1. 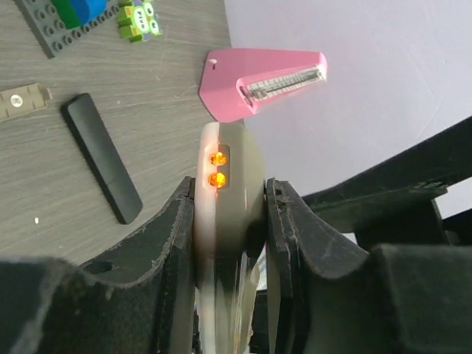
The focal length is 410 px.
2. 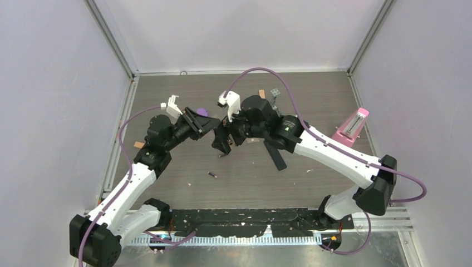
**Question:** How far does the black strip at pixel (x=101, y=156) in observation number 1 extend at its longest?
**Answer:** 15.3 centimetres

